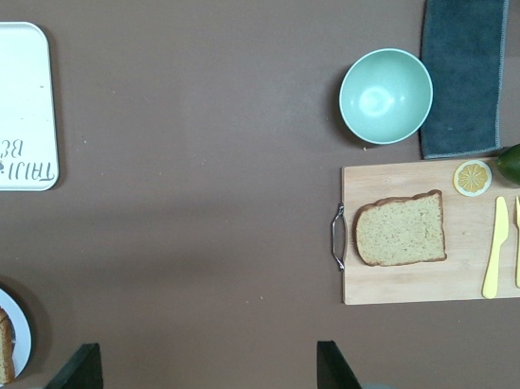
Operator: Grasp planning: width of the lemon slice? No need to be exact.
Robot: 61 mm
Operator: What distance separates the lemon slice at (473, 177) from the wooden cutting board at (456, 278)? No need to be exact.
Robot: 171 mm
Operator: Depth reading at the lemon slice? No need to be exact.
Robot: 579 mm
